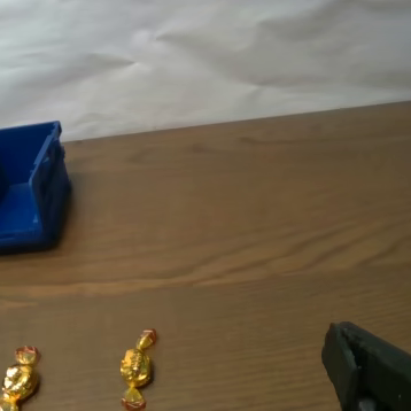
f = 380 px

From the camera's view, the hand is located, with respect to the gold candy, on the right.
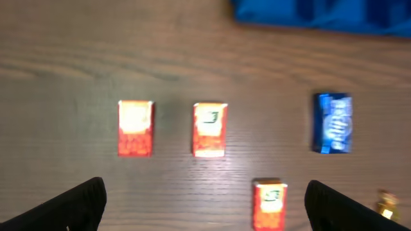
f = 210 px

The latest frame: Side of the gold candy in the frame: right.
